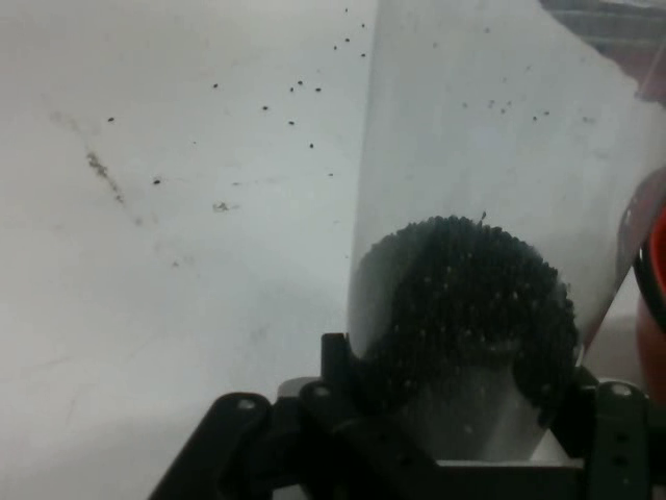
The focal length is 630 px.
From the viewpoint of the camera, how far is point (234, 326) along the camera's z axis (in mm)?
236

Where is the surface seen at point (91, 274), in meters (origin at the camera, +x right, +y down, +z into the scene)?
(-0.093, 0.009, 0.243)

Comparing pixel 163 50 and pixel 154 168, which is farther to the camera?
pixel 163 50

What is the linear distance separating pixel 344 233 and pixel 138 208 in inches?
3.59

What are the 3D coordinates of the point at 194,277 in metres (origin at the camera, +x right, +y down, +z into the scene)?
(-0.055, 0.011, 0.251)

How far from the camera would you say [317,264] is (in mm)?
269

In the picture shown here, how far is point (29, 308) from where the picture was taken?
0.23m

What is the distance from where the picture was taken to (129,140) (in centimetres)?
31.0

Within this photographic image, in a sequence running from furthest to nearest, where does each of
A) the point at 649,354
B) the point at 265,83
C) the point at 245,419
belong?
the point at 265,83
the point at 649,354
the point at 245,419

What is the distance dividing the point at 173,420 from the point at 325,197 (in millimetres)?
137

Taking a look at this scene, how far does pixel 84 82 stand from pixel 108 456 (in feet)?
0.73

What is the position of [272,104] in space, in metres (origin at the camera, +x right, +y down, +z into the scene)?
(-0.035, -0.083, 0.359)

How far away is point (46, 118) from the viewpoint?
0.31 metres

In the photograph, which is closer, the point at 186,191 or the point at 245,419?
the point at 245,419

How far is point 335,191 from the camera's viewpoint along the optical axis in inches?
12.20

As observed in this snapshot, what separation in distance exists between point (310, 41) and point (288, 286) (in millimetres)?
233

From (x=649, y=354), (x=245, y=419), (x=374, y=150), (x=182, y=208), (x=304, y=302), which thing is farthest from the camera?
(x=374, y=150)

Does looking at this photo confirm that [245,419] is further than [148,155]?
No

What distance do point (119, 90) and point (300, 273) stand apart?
16.0 centimetres

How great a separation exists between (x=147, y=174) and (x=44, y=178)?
4.3cm

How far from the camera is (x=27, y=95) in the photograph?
323mm

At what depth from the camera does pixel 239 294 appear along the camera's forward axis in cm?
24.9

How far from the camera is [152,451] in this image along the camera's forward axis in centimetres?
19.5
